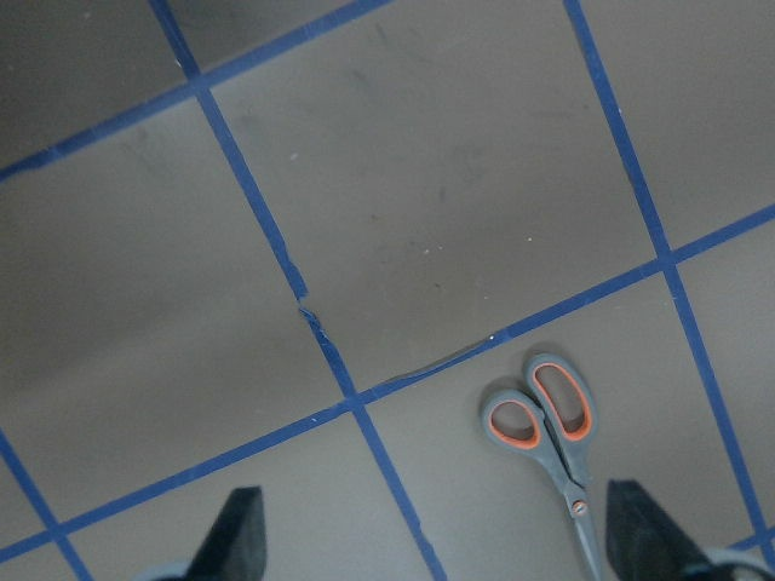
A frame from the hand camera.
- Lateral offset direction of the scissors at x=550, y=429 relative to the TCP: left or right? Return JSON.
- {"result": "right"}
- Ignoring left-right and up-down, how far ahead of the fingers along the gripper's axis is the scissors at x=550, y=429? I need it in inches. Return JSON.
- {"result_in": 9.4}
